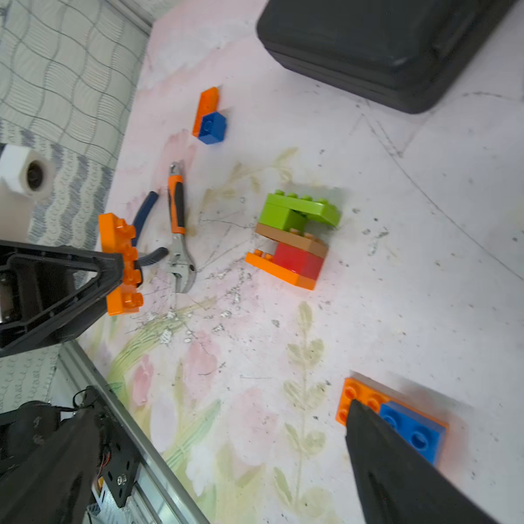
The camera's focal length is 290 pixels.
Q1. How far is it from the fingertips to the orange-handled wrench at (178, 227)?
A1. Estimated at 0.344 m.

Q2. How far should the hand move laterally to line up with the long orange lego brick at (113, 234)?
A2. Around 0.071 m left.

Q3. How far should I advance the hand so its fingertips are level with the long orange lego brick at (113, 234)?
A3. About 0.117 m, forward only.

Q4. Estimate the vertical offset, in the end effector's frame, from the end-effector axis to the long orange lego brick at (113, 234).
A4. Move 0.013 m up.

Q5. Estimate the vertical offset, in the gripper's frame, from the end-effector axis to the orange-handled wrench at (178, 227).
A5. It's 0.065 m down.

